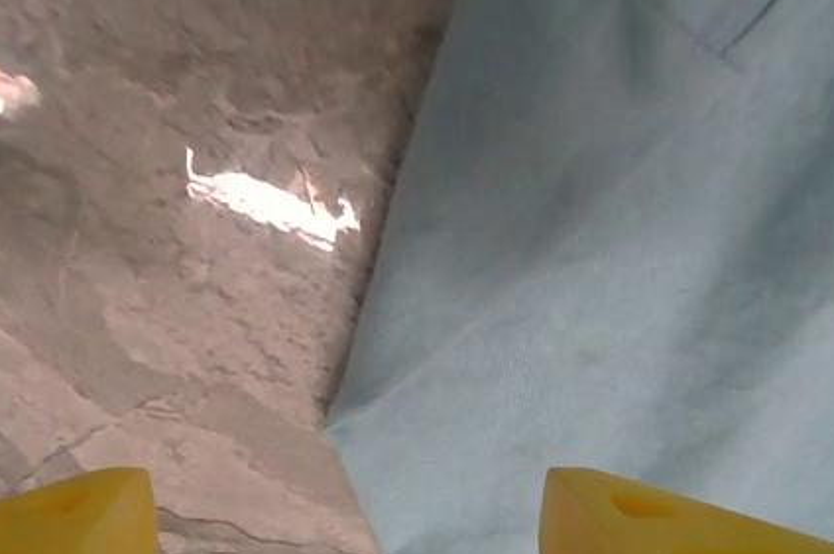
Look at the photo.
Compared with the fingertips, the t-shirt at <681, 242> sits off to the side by 5.2cm right.
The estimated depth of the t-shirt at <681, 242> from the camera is 12.1cm.
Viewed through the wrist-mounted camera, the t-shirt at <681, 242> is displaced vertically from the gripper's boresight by 1.7cm up.
